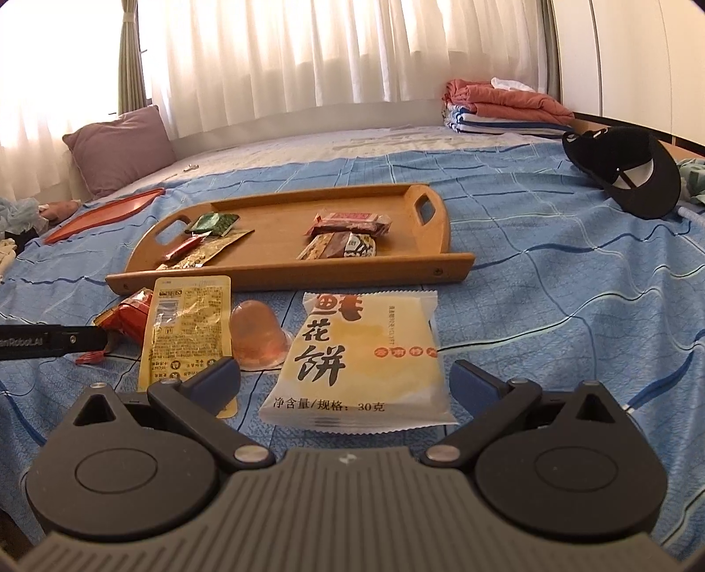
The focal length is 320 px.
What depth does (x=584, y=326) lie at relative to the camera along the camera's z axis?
16.9 centimetres

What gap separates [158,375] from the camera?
17.2 cm

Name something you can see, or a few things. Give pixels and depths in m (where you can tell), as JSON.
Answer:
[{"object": "wooden tray", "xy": [282, 211], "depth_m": 0.451}, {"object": "long yellow pack", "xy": [190, 326], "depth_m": 0.207}, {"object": "black cap", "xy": [626, 167]}, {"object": "yellow cake pack", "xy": [361, 352], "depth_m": 0.169}, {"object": "jelly cup", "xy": [258, 335], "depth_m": 0.201}]

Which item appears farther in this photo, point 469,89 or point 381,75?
point 381,75

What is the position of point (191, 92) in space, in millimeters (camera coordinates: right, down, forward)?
(-866, -1039, 1447)

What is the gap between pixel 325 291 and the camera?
275mm

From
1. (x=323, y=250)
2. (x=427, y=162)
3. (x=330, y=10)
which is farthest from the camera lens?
(x=330, y=10)

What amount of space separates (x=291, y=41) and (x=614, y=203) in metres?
1.585

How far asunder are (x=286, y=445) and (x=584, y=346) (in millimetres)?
179

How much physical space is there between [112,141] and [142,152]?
8.13 inches

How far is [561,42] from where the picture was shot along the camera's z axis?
3.238 feet

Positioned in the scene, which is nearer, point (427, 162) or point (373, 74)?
point (427, 162)

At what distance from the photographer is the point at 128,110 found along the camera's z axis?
4.347 feet

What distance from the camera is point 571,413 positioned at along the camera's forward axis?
6.3 centimetres

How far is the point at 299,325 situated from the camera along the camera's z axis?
0.777 ft

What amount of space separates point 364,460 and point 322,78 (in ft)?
5.620

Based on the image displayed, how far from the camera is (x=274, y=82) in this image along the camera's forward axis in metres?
1.437

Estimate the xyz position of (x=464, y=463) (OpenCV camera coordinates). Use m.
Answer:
(0.022, 0.035, 0.053)
